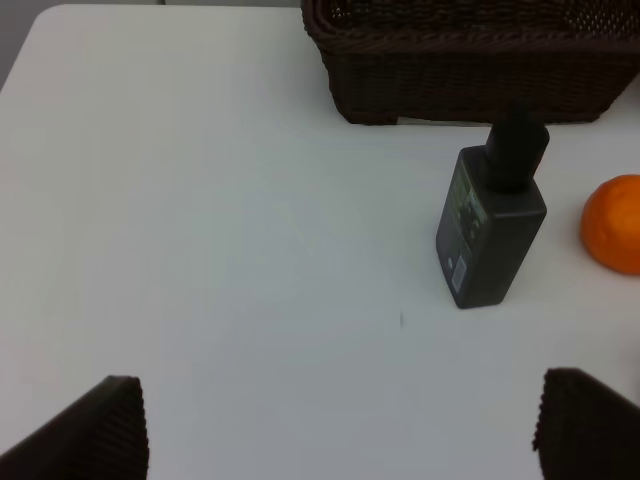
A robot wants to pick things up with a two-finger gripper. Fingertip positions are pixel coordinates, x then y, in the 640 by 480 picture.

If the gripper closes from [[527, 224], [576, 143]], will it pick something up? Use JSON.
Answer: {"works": false, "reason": "slips"}

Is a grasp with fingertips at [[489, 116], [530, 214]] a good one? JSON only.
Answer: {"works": true}

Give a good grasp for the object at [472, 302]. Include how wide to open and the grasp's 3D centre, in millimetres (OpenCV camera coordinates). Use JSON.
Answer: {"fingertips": [[451, 155], [560, 159]], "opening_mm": 65, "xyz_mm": [114, -47, 372]}

